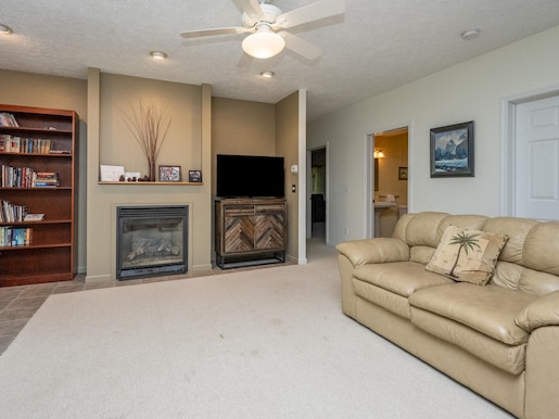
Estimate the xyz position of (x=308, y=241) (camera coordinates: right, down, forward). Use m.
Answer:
(0.64, 0.72, 6.96)

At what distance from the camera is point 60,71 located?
3.76 m

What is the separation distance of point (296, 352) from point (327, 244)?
14.2 ft

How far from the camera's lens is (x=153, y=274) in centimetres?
405

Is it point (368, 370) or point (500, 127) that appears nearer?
point (368, 370)

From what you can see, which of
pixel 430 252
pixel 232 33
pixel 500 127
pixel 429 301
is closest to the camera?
pixel 429 301

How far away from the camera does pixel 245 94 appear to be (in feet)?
16.1

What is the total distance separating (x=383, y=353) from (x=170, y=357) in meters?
1.47

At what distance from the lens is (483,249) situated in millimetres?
2274

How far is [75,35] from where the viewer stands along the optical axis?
289cm

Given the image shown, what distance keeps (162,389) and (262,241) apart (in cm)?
307

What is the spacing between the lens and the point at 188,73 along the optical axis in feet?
13.0

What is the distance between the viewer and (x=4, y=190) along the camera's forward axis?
145 inches

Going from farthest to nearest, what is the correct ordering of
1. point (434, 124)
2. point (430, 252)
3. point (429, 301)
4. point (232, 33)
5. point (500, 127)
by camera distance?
point (434, 124) → point (500, 127) → point (430, 252) → point (232, 33) → point (429, 301)

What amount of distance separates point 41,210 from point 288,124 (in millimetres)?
3766

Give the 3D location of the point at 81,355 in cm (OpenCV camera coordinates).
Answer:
(-136, 100, 201)

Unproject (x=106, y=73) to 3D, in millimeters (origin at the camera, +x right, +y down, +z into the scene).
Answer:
(-2283, -1796, 3890)

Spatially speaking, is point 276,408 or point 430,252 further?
point 430,252

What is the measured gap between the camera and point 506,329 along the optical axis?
153 centimetres

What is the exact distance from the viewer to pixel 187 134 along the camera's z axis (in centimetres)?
444

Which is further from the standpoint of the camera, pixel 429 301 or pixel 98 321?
pixel 98 321

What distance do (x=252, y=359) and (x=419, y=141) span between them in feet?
12.2

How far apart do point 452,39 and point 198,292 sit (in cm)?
377
